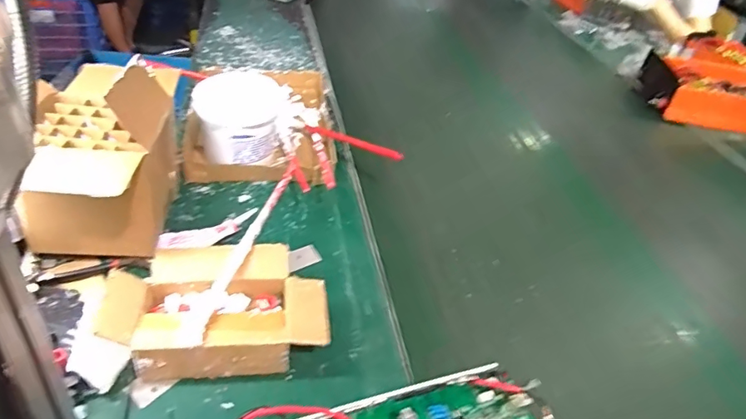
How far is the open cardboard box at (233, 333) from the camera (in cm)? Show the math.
Endpoints: (94, 322), (328, 304)
True size: about 25.1 cm
Size in pixels = sqrt((328 - 94)^2 + (322 - 304)^2) = 235 px
Focal length: about 490 px
Depth = focal length * true size / size in pixels = 490 * 25.1 / 235 = 52.3 cm
